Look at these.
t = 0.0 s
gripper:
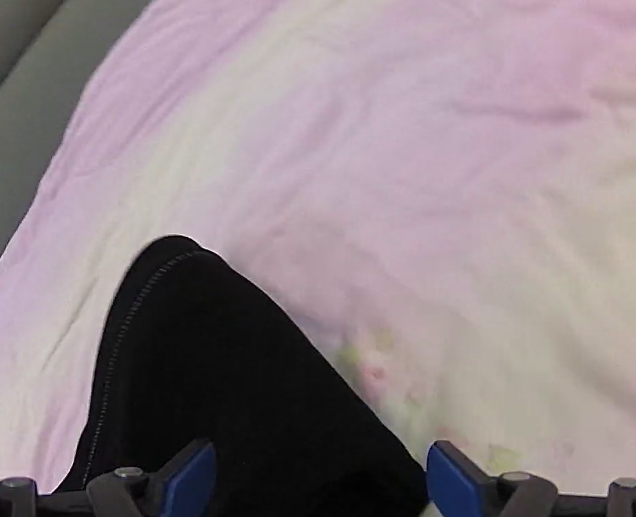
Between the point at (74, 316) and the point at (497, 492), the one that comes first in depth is the point at (497, 492).
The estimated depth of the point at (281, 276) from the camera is three hundred millimetres.
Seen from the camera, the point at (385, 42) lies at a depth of three hundred seventy-two millimetres.
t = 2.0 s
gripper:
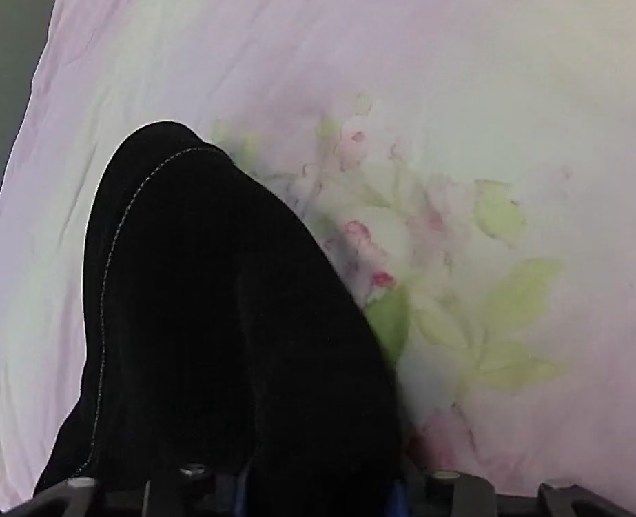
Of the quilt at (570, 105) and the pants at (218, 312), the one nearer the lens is the quilt.
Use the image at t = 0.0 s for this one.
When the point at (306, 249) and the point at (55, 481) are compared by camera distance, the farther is the point at (55, 481).
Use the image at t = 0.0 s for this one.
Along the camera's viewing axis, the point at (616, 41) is two hundred twenty-nine millimetres out.
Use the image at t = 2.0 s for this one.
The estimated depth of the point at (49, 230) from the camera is five hundred sixty millimetres.
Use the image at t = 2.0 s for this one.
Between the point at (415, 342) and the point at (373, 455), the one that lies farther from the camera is the point at (415, 342).
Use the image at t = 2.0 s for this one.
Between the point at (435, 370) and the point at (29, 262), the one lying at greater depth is the point at (29, 262).
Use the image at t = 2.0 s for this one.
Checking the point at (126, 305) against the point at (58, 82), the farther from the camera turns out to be the point at (58, 82).
